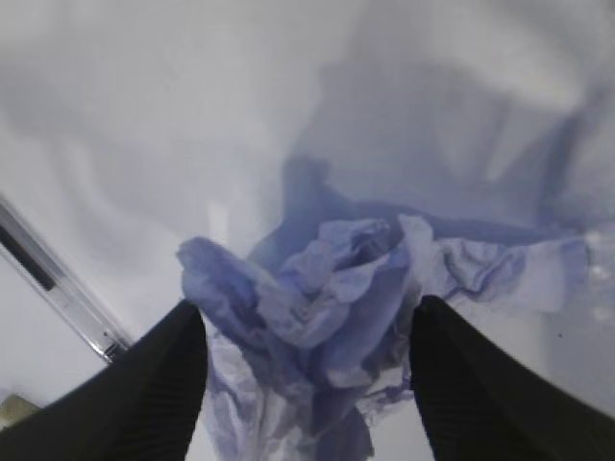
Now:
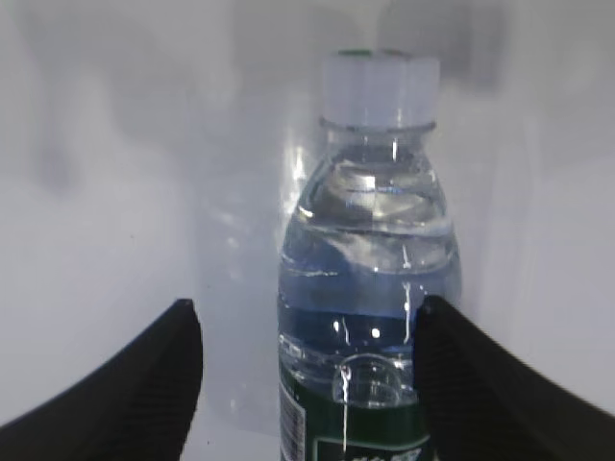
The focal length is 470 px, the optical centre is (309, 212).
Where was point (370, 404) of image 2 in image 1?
out of view
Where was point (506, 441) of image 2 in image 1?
on the gripper
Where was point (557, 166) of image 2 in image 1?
out of view
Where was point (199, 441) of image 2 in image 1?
out of view
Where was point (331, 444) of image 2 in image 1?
out of view
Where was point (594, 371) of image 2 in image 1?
out of view
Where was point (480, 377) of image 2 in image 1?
on the gripper
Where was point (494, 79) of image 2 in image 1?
out of view
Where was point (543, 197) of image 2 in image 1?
out of view
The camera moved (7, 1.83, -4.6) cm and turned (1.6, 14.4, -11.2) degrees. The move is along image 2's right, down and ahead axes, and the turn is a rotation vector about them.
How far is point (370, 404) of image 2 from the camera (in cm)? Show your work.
In image 1: out of view, so can't triangulate
Depth ≈ 14.0 cm
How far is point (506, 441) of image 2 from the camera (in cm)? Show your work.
In image 1: it moves with the camera, so can't triangulate
Depth ≈ 7.0 cm
